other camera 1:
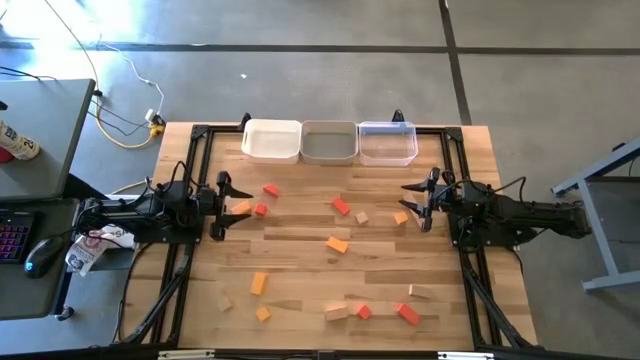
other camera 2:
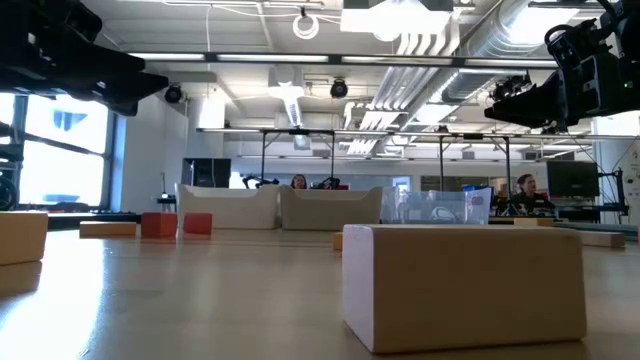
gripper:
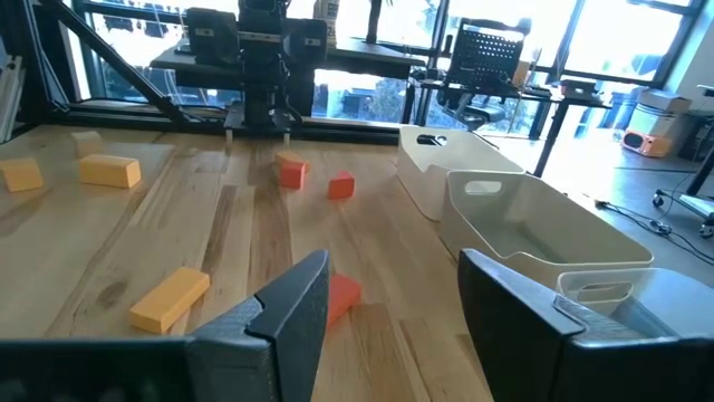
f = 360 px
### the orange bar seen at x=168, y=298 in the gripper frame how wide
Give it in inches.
1.3 inches

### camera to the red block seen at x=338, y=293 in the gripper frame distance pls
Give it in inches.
12.8 inches

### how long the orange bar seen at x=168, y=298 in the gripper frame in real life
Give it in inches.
2.5 inches

